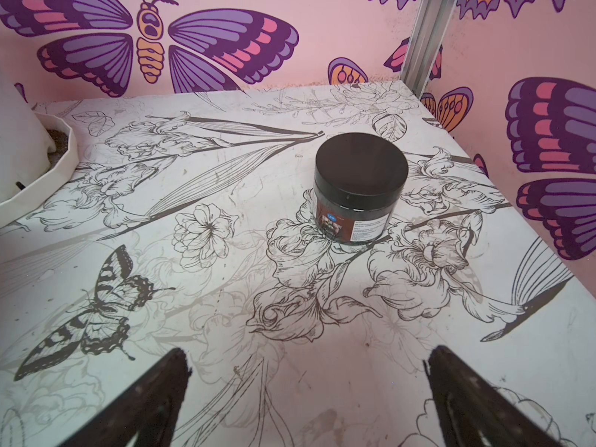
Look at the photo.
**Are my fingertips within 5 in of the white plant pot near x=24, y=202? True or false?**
False

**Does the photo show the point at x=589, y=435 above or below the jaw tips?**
Below

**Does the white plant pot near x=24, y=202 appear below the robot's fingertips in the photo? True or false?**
False

